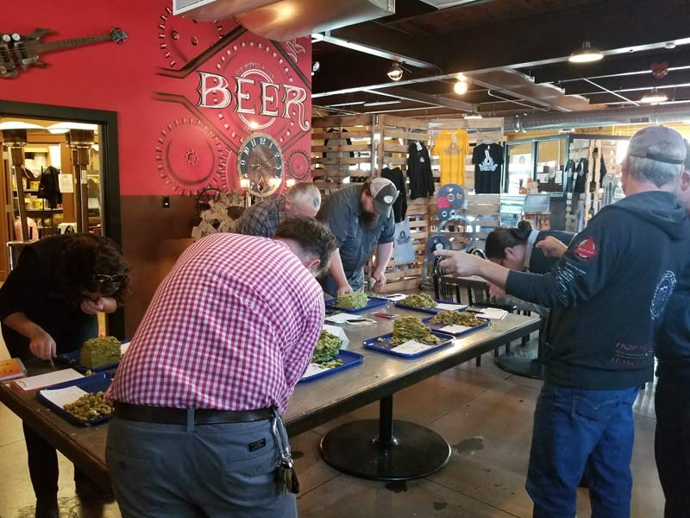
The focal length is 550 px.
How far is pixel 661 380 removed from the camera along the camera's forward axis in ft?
7.20

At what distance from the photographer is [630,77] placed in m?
9.09

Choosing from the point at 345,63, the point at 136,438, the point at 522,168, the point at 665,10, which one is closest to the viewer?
the point at 136,438

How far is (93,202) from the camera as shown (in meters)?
9.23

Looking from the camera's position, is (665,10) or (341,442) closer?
(341,442)

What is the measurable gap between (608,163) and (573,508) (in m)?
12.2

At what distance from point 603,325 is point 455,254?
0.58m

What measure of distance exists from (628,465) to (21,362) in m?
2.53

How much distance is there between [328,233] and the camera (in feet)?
6.15

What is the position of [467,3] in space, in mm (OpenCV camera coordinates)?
(967, -2026, 4383)

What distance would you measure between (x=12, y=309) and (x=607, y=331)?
2466mm

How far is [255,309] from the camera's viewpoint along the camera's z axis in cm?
146

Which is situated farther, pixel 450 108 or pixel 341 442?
pixel 450 108

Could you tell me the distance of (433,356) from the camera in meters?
2.53

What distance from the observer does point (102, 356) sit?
2355 millimetres

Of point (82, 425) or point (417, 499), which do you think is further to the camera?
point (417, 499)

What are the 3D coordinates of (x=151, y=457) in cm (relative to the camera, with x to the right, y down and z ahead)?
(-49, 50, 140)

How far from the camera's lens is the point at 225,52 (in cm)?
512

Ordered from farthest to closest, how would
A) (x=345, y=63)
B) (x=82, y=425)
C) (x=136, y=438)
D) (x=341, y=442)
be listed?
1. (x=345, y=63)
2. (x=341, y=442)
3. (x=82, y=425)
4. (x=136, y=438)

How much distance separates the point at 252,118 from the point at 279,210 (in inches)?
75.7

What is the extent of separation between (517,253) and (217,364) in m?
2.00

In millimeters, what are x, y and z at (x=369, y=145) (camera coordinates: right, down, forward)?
(376, -1736, 8469)

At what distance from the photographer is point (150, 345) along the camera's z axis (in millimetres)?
1412
